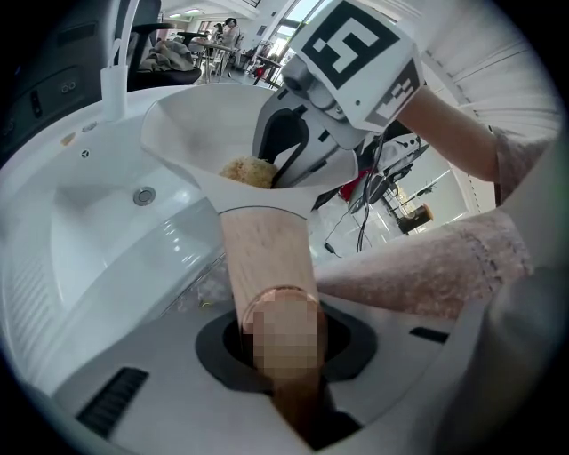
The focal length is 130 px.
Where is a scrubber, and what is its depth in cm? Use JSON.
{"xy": [247, 171], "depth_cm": 13.0}
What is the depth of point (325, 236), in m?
1.511
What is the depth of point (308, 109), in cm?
10.1
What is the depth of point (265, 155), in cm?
16.1
